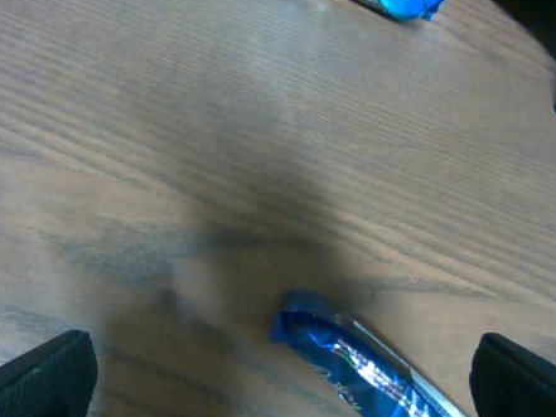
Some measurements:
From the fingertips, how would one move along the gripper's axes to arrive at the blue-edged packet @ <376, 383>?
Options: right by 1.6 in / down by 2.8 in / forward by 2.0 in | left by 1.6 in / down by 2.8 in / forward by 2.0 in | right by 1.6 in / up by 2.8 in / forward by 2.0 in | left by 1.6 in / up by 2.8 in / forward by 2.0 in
right by 1.6 in / down by 2.8 in / forward by 2.0 in

